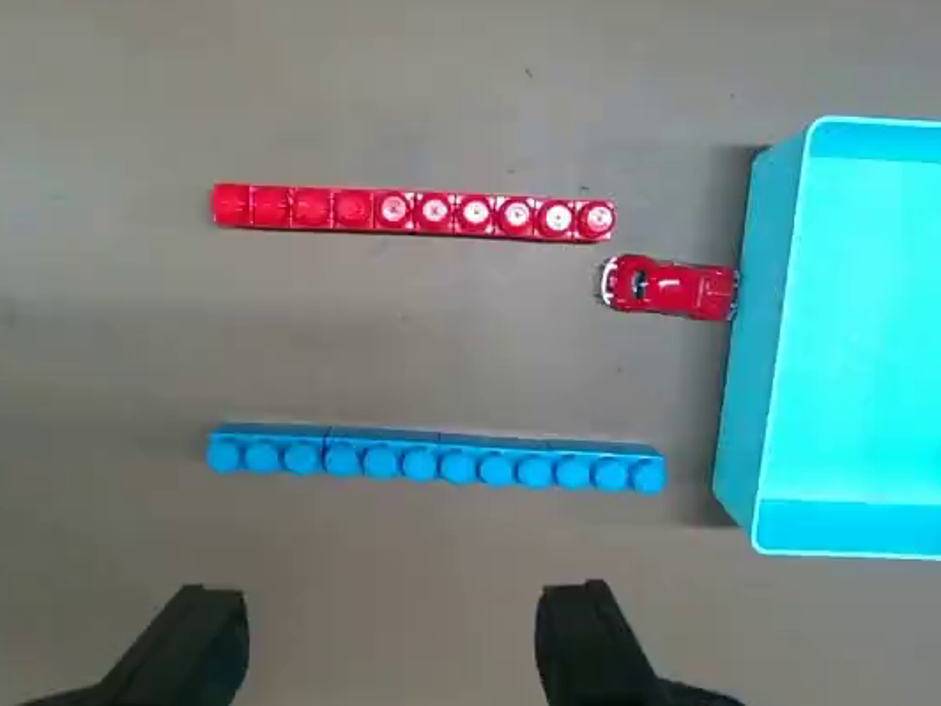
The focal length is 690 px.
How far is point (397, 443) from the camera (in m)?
0.562
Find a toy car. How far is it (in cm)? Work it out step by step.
Location: (671, 287)
Edges: (600, 280), (734, 294)
Size in the image = √((734 − 600)² + (294 − 280)²) = 135 px
Physical size ≈ 10.9 cm
Depth = focal length × physical size ÷ size in the image = 690 × 10.9 ÷ 135 = 55.7 cm
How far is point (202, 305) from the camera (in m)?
0.578
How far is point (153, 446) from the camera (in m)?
0.600
